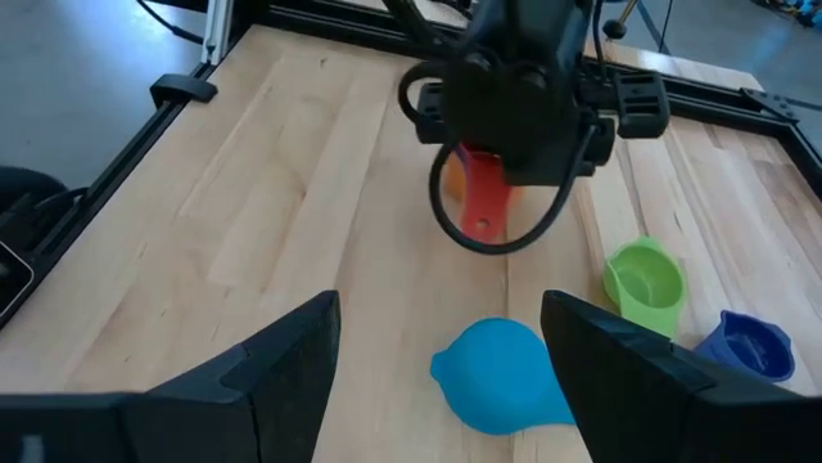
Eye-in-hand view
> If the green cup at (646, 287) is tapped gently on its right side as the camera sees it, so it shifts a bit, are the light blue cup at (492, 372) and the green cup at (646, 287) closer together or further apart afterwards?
closer together
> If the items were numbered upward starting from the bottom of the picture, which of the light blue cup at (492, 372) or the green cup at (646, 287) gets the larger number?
the green cup
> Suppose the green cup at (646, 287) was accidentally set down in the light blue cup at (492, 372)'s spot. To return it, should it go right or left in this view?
right
